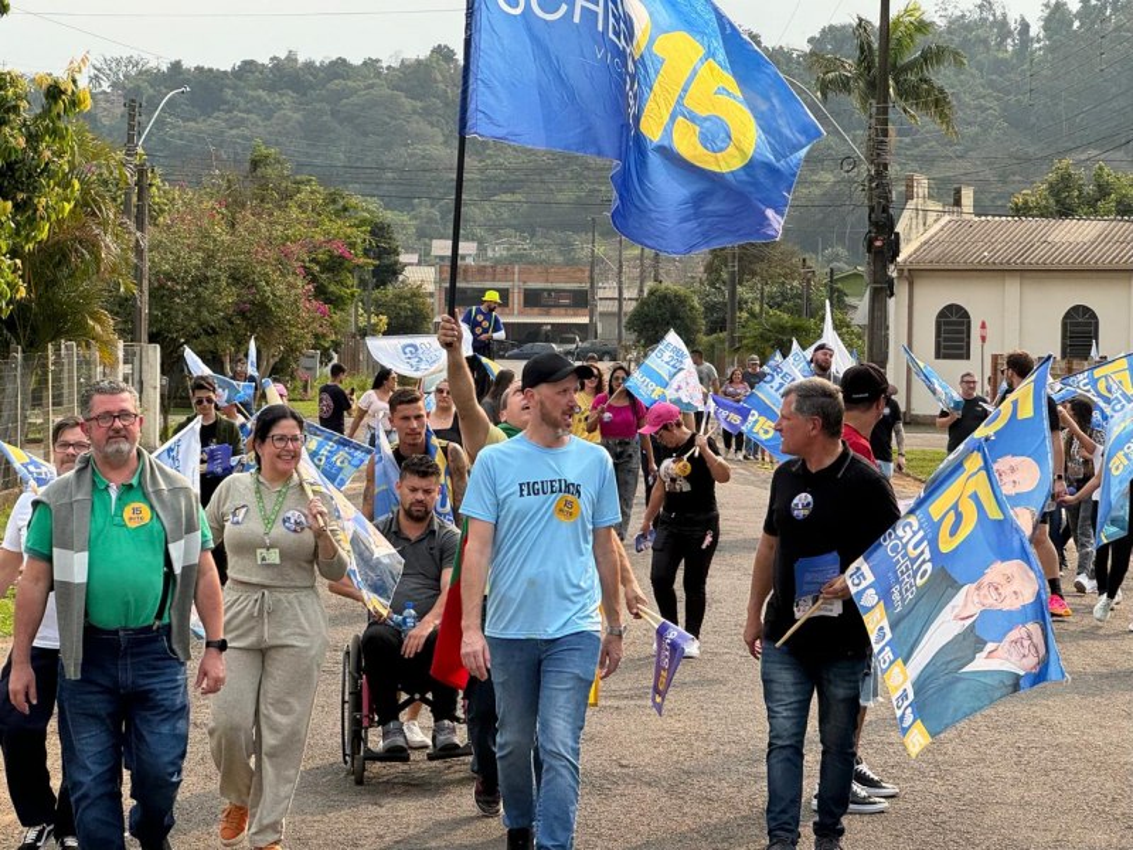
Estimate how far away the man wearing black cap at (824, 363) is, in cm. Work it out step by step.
Edge pixels: (822, 342), (824, 379)
True size: about 35.6 cm
Size in pixels = sqrt((824 - 822)^2 + (379 - 342)^2) = 37 px
Focal length: about 1810 px
Depth = focal length * true size / size in pixels = 1810 * 35.6 / 37 = 1741.5 cm
